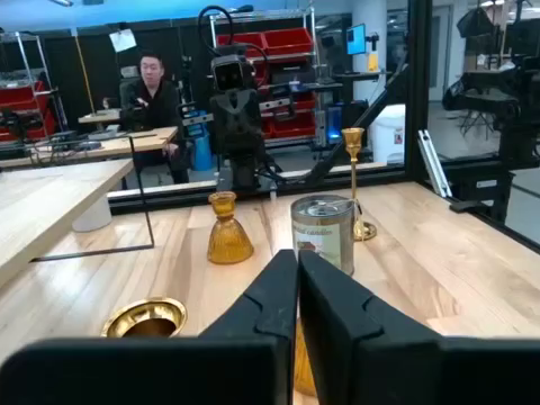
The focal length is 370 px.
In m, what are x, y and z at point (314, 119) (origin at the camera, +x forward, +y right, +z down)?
(4.552, 0.549, -1.028)

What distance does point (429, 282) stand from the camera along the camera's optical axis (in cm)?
42.8

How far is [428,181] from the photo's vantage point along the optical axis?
2.521 feet

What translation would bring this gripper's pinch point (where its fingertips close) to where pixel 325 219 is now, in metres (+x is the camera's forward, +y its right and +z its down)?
(0.222, 0.042, -0.004)

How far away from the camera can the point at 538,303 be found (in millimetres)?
375

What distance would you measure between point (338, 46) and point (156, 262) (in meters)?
4.299

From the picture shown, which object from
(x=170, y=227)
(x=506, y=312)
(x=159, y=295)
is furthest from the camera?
(x=170, y=227)

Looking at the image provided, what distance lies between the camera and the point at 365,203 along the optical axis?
27.23 inches

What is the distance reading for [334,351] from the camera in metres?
0.069

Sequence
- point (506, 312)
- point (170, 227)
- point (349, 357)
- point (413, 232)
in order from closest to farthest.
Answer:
point (349, 357) < point (506, 312) < point (413, 232) < point (170, 227)

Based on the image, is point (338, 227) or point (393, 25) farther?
point (393, 25)

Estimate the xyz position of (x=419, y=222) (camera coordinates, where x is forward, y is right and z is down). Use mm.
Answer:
(588, 239, 32)

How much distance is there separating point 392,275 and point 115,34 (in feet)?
15.824

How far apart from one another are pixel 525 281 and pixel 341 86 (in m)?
3.910

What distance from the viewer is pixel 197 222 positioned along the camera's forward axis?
67.2cm

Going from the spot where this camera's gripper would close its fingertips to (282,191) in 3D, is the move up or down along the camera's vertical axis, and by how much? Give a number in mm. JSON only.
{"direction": "up", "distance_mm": 43}

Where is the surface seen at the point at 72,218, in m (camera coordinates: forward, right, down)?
(0.329, -0.181, 0.015)

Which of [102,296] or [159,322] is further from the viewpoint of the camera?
[102,296]

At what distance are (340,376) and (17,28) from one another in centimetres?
534.3

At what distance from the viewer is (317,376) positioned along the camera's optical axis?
0.083 m

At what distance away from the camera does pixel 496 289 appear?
40.3 cm

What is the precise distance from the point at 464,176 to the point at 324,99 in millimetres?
3817

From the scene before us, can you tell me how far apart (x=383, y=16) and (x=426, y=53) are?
3894 millimetres

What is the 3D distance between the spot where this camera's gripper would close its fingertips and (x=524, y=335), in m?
0.334

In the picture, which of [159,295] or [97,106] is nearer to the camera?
[159,295]

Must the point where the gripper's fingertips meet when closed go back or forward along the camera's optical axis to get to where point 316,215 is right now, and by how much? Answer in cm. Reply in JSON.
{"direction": "forward", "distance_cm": 22.3}

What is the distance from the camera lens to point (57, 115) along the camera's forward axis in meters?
4.498
